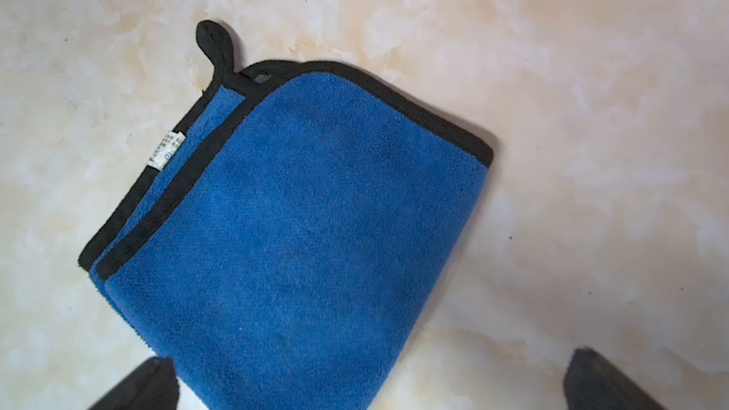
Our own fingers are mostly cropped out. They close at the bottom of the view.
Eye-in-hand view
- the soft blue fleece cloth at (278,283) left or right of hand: left
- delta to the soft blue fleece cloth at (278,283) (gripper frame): left: 4.6 cm; down: 5.4 cm; forward: 8.8 cm
